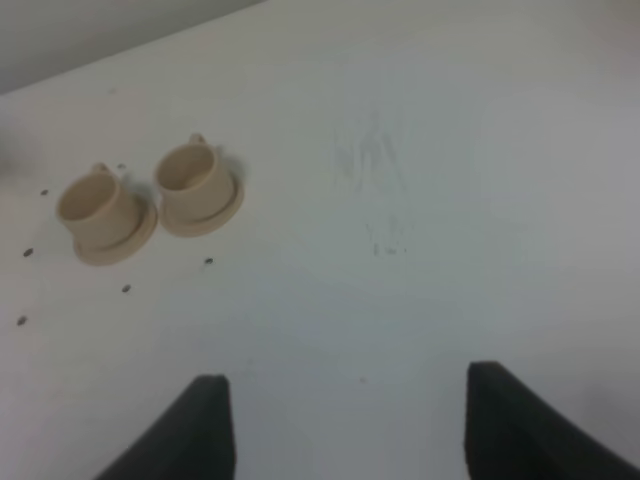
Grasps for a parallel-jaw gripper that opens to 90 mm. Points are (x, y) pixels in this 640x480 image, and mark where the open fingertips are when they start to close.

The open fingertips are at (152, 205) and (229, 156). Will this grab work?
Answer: Yes

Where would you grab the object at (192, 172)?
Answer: [[153, 210], [230, 156]]

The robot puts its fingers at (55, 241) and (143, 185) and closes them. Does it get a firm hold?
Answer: Yes

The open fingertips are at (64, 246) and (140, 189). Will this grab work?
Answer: Yes

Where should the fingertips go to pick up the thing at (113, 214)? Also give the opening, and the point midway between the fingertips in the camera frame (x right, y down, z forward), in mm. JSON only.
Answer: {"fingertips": [[57, 242], [146, 189]], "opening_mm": 87, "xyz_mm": [-193, -23, 539]}

